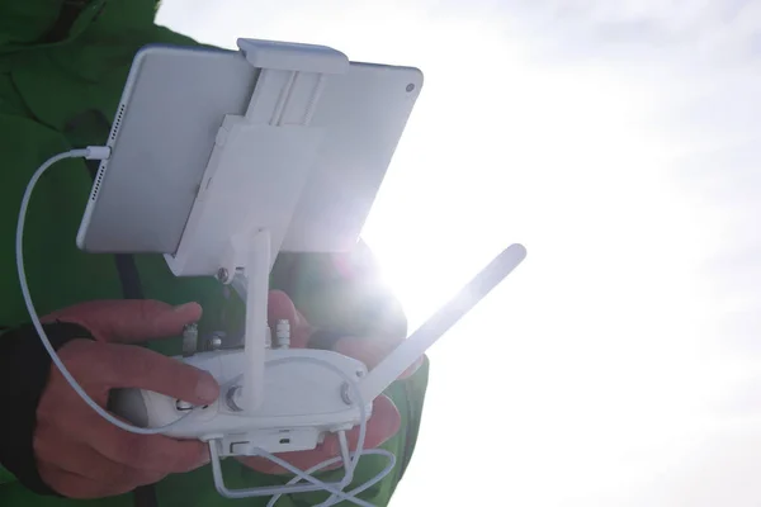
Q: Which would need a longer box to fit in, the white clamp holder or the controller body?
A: the white clamp holder
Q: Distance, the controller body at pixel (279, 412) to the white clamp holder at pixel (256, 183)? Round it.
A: about 17 centimeters
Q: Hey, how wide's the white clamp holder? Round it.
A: about 7 centimeters
